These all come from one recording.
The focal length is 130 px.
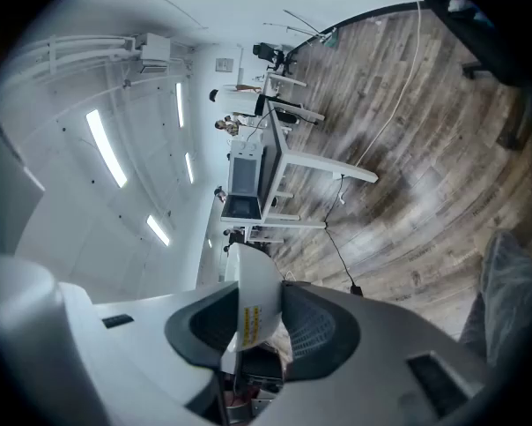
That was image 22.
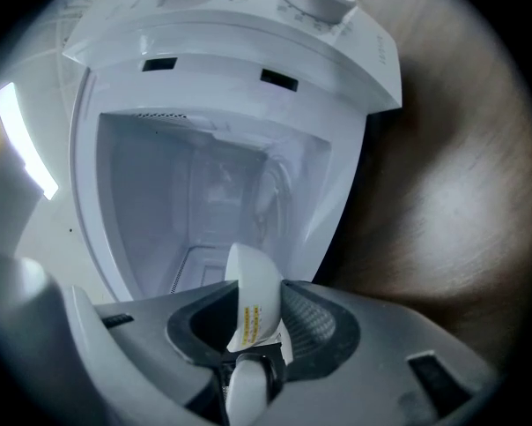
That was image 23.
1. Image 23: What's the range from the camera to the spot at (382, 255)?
I'd say 0.08 metres.
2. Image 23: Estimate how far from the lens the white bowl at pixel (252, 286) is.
Its depth is about 0.09 metres.
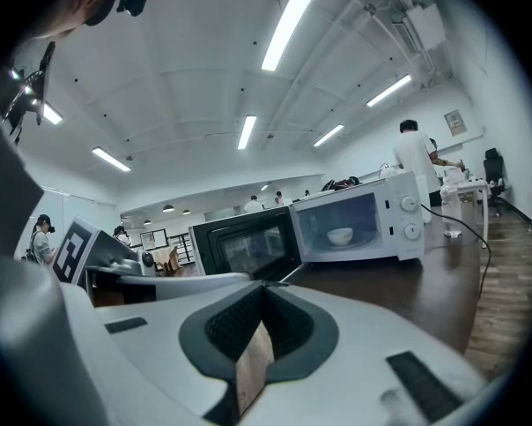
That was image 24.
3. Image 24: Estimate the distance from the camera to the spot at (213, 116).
Estimated at 2.64 metres.
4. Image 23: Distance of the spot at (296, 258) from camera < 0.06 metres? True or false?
false
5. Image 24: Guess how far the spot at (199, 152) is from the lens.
Around 3.61 metres.
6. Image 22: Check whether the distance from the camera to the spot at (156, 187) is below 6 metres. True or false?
true
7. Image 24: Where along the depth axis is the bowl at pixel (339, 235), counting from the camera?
0.43 metres or so.
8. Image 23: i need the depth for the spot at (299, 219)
Maybe 0.13 metres.
